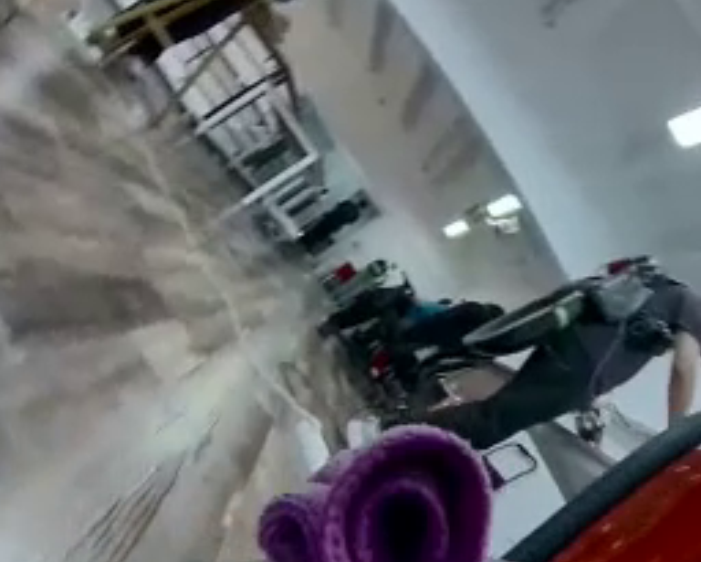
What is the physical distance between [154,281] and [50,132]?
357 mm

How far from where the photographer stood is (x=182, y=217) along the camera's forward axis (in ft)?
4.30

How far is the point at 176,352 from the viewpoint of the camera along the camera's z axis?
0.67 meters

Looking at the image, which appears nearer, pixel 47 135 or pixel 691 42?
pixel 47 135

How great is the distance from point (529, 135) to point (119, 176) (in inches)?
142.53

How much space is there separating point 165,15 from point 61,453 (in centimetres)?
211.2

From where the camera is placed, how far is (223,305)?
1.11 meters

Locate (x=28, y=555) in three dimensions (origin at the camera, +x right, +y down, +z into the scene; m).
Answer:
(-0.230, 0.181, 0.210)

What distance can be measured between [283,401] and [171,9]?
6.145ft

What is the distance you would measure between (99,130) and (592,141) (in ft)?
13.42

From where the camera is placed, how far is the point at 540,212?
354.8 centimetres

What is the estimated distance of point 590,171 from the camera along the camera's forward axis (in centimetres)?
362.9

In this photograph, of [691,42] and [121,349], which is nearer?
[121,349]

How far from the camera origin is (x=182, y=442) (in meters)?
0.50

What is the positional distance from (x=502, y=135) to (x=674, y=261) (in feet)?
6.48

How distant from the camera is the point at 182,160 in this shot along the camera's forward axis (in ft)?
6.45

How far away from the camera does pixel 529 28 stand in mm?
3663

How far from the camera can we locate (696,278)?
3035mm

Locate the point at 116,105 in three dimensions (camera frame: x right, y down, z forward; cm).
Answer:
(-82.8, -64.6, 136.5)

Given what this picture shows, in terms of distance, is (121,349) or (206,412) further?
(206,412)

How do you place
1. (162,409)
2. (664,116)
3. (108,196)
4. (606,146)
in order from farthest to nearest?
(606,146)
(664,116)
(108,196)
(162,409)

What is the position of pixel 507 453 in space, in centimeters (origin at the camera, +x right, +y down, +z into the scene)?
(128.5, 137.7, 302.8)

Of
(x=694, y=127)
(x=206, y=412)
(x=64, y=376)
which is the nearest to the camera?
(x=64, y=376)
